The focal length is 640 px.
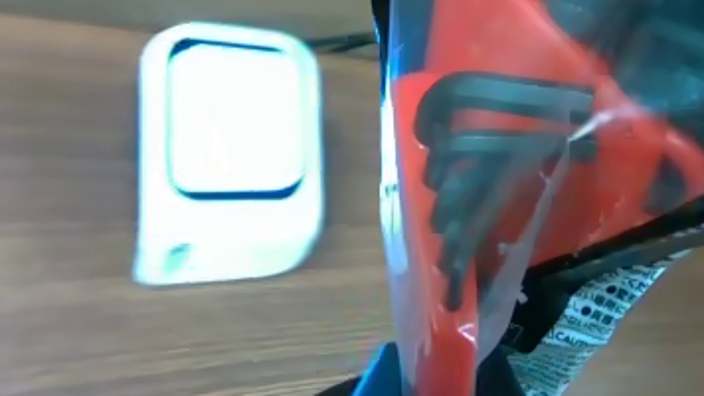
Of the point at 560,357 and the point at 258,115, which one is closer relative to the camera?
the point at 560,357

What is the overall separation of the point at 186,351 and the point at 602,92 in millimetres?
312

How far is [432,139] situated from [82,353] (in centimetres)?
30.1

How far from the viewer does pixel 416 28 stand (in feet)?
0.337

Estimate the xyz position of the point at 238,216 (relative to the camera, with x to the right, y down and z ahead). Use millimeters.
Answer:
(-57, 9, 343)

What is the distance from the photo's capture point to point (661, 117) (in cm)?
10.0

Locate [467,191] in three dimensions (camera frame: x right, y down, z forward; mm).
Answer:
(18, -1, 98)

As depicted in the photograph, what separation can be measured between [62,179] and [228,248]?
0.108m

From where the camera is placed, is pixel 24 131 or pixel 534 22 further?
pixel 24 131

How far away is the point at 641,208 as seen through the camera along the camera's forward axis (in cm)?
10.1

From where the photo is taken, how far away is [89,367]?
348 millimetres

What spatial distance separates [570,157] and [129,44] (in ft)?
1.270

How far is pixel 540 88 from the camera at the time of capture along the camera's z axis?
100 mm

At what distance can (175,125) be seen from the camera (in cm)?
33.4

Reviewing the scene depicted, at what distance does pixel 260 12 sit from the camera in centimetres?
45.6

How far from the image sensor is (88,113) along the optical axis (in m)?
0.402

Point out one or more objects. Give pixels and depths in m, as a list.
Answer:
- scanner (224, 177): 0.341 m
- hex wrench pack (604, 167): 0.102 m
